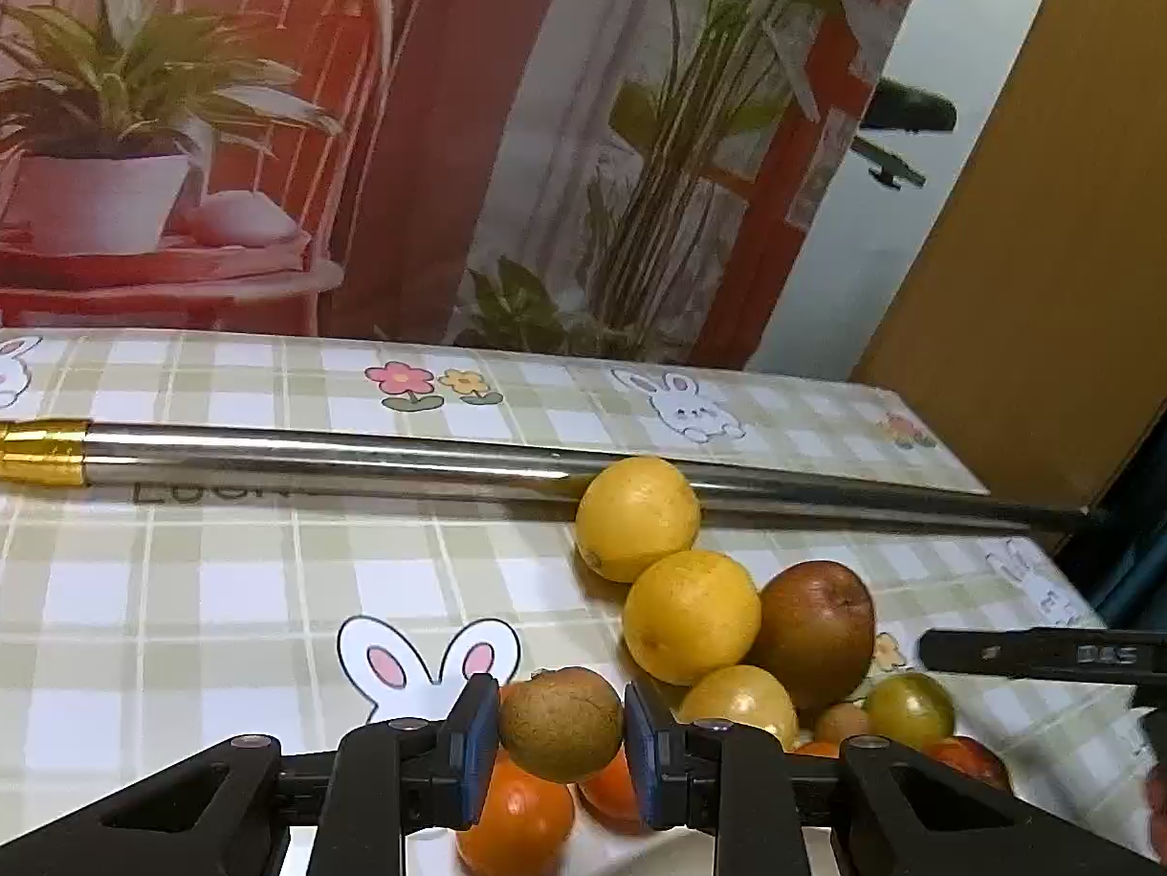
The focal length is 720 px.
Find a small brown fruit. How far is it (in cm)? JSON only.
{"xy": [560, 725], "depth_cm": 13.0}
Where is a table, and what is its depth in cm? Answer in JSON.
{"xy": [92, 585], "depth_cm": 22.9}
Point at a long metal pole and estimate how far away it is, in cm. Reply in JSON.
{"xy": [378, 461], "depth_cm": 30.2}
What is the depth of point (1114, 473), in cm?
55.8
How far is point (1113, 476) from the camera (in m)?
0.560
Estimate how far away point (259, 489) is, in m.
0.295
